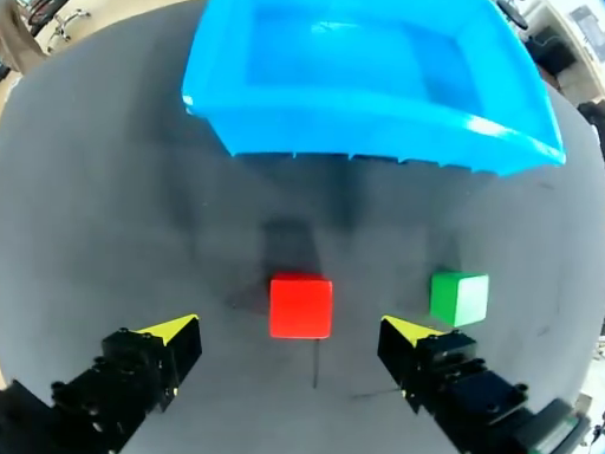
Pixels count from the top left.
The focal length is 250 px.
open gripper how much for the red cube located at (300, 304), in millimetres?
29 millimetres
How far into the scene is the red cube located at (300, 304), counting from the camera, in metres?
0.113 metres
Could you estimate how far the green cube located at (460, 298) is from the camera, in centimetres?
11.5 centimetres
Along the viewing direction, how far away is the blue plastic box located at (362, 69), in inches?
5.8 inches
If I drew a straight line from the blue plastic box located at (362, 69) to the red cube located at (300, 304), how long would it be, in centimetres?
16.3 centimetres
